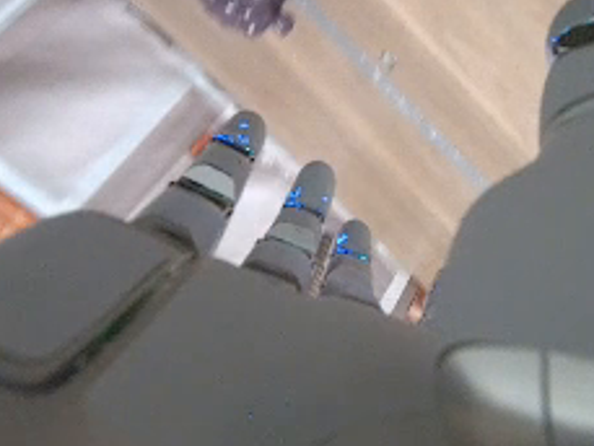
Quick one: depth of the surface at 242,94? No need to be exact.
0.67 m
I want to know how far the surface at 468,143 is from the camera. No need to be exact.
0.44 m
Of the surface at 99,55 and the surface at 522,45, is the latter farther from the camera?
No
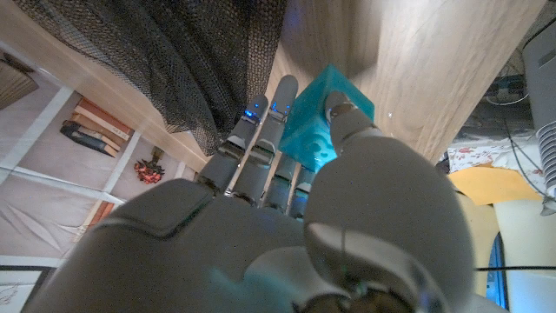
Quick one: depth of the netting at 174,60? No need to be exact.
0.21 m
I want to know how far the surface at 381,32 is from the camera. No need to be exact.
0.14 m
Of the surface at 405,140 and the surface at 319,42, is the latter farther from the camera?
No
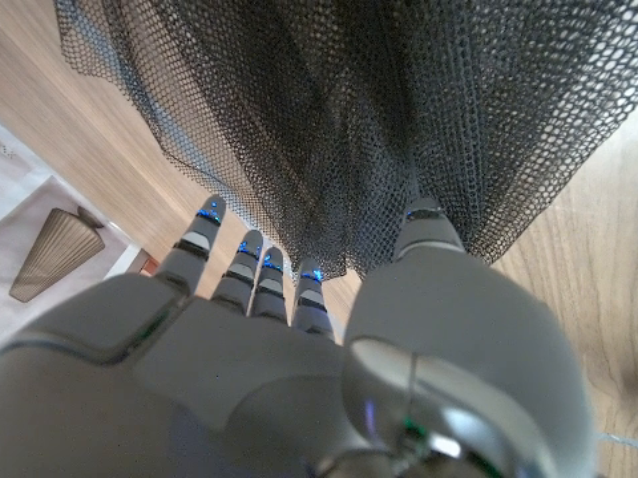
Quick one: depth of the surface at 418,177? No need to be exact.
0.18 m
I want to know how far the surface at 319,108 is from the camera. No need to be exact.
0.18 m
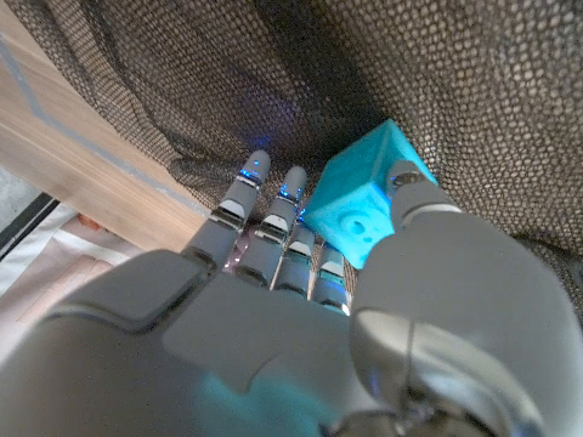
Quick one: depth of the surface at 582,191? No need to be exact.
0.13 m
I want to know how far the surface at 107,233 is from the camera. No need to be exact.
0.55 m
